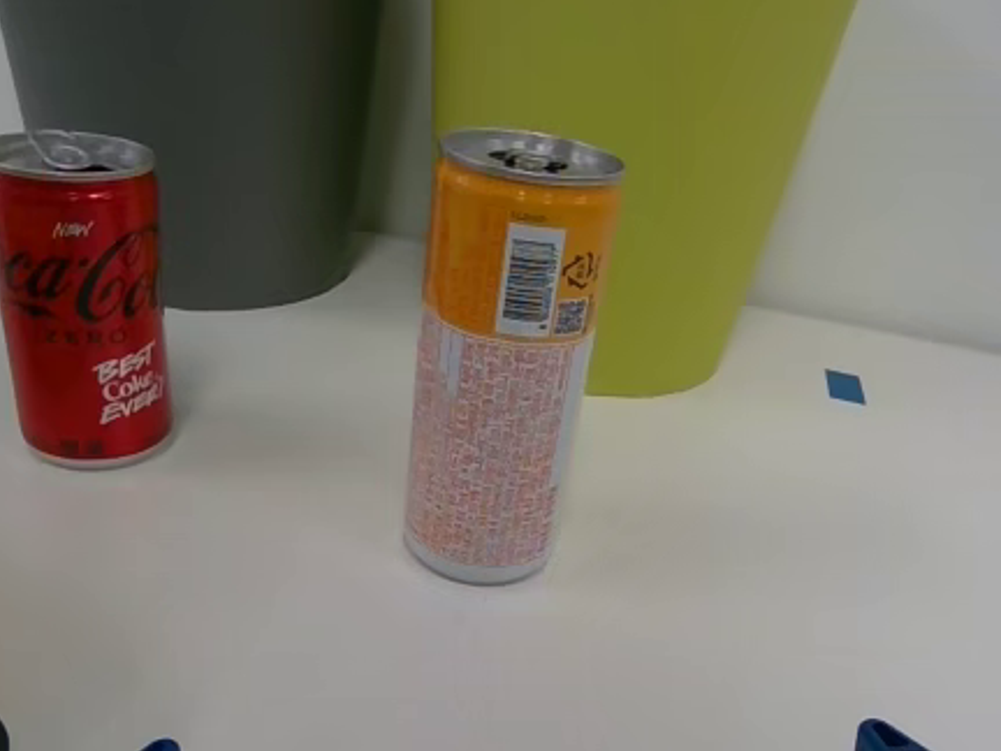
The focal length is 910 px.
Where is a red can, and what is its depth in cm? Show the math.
Location: (77, 300)
Opposite edges: (60, 130), (107, 462)
Size in pixels = √((107 - 60)² + (462 - 130)²) = 335 px
Real size ≈ 11.2 cm
Distance = focal length × real size / size in pixels = 910 × 11.2 / 335 = 30.4 cm
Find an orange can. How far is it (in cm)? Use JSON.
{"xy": [503, 358], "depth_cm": 25.1}
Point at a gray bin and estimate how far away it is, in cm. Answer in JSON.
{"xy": [188, 5], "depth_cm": 37.0}
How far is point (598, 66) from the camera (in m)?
0.347
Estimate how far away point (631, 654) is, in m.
0.282
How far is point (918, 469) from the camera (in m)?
0.418
